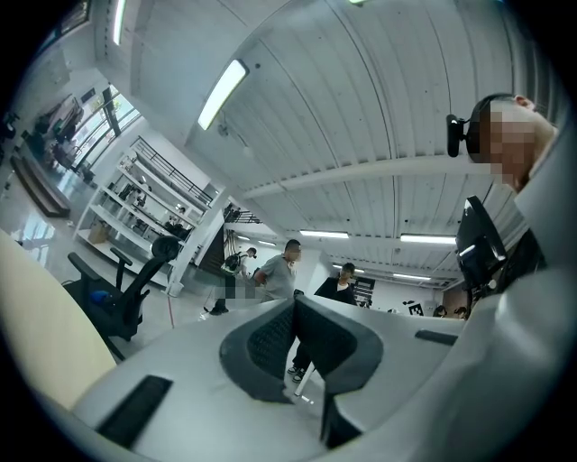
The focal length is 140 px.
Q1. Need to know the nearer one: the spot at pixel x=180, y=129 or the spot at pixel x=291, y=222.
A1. For the spot at pixel x=180, y=129 versus the spot at pixel x=291, y=222, closer to the camera is the spot at pixel x=180, y=129.

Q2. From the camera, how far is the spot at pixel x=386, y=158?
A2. The z-distance from the camera to the spot at pixel x=386, y=158 is 1.35 meters.

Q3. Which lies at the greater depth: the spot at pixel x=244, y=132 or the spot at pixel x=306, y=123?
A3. Comparing the spot at pixel x=306, y=123 and the spot at pixel x=244, y=132, the more distant object is the spot at pixel x=244, y=132.

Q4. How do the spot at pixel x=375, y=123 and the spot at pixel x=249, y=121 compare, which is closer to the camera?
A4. Of the spot at pixel x=375, y=123 and the spot at pixel x=249, y=121, the shallower in depth is the spot at pixel x=375, y=123.

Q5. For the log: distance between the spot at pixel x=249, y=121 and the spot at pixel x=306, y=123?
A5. distance from the spot at pixel x=249, y=121 to the spot at pixel x=306, y=123 is roughly 0.83 meters

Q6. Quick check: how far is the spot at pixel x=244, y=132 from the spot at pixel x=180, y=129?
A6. A string stretched from the spot at pixel x=244, y=132 to the spot at pixel x=180, y=129 would measure 1.64 meters.

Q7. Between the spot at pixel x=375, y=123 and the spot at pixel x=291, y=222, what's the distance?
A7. The spot at pixel x=375, y=123 and the spot at pixel x=291, y=222 are 3.19 meters apart.

